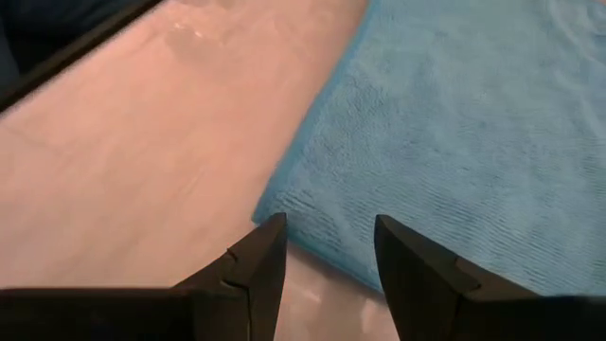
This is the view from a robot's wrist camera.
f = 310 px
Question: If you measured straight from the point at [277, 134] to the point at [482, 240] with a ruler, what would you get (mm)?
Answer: I get 112 millimetres.

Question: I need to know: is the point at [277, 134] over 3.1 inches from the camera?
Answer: Yes.

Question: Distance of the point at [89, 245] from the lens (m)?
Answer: The camera is 0.120 metres from the point at [89, 245].

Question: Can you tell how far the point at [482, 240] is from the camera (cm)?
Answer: 14.7 centimetres, roughly.

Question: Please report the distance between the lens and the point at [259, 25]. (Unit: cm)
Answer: Close to 18.4 centimetres.

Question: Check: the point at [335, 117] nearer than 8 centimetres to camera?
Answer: No.

